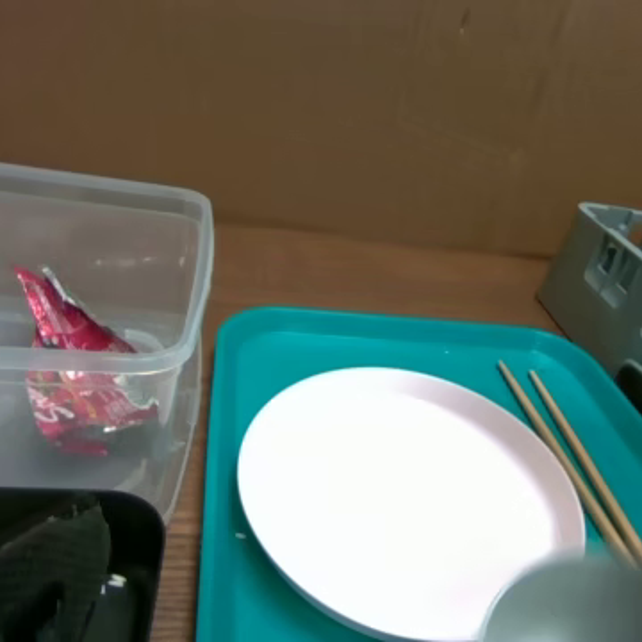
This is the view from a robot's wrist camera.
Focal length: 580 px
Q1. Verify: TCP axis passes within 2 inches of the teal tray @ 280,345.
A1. No

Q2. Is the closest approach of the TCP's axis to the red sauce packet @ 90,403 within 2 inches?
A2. No

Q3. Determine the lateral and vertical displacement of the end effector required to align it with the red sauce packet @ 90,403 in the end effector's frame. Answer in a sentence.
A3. To center the red sauce packet @ 90,403 on the tool axis, the gripper moves 4.5 inches left and 2.1 inches down.

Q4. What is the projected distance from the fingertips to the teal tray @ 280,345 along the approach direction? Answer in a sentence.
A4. Ignoring sideways offset, the teal tray @ 280,345 is ahead of the fingertips along the approach axis by 11.9 inches.

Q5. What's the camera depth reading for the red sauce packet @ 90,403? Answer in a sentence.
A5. Measured from the camera, the red sauce packet @ 90,403 is 8.8 inches away.

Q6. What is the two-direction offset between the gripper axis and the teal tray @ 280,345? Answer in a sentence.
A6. The in-plane displacement from the gripper axis to the teal tray @ 280,345 amounts to 3.0 inches left and 5.1 inches down.

